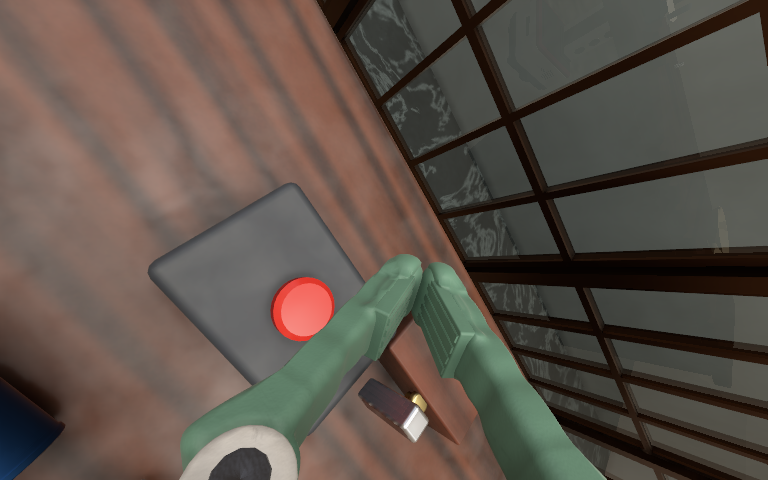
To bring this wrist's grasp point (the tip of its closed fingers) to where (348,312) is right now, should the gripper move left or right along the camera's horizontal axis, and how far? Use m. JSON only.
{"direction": "left", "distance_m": 0.026}

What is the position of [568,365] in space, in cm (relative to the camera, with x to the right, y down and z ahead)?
(80.2, 54.5, 124.7)

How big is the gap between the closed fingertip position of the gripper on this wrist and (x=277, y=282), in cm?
11.2

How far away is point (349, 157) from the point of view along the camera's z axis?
29.9cm

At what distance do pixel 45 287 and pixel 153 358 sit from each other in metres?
0.074

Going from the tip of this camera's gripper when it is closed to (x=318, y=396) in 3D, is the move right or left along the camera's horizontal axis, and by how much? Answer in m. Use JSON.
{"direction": "left", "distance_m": 0.031}

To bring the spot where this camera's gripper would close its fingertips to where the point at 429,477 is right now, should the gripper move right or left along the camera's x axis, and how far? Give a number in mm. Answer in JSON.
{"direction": "right", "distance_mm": 36}

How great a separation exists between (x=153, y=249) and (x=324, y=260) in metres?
0.119

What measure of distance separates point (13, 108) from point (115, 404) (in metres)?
0.191

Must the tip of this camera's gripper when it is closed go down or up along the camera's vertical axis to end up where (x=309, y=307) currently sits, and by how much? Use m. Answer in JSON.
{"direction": "down", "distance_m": 0.027}

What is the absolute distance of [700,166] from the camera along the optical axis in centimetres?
60.7

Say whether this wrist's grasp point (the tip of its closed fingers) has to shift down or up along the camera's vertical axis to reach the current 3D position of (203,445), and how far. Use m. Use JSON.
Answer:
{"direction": "down", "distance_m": 0.017}

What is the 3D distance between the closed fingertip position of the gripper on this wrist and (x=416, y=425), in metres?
0.111

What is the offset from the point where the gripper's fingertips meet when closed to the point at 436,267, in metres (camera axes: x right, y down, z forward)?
(0.007, -0.009, -0.014)

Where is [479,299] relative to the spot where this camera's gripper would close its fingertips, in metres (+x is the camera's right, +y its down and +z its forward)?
(0.117, 0.062, 0.265)

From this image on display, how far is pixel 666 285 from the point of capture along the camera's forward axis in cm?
76.4

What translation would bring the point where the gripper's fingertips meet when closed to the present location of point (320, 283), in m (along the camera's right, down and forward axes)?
(-0.061, 0.011, 0.074)

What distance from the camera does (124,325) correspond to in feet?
0.627

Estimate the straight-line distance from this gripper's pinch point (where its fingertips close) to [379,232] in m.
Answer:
0.183

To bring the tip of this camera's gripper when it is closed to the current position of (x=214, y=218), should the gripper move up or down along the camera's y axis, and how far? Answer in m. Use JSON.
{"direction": "up", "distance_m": 0.037}
